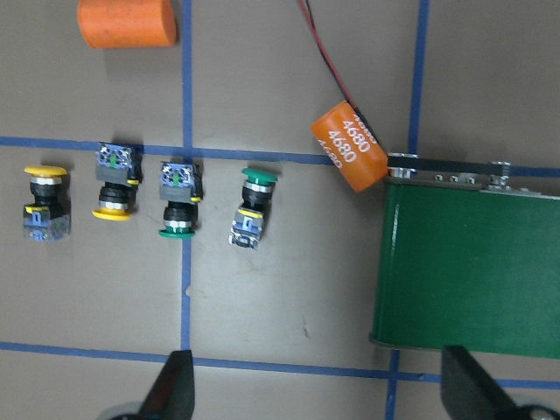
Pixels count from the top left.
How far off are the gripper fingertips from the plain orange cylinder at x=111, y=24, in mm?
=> approximately 362 mm
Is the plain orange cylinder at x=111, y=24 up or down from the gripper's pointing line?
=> up
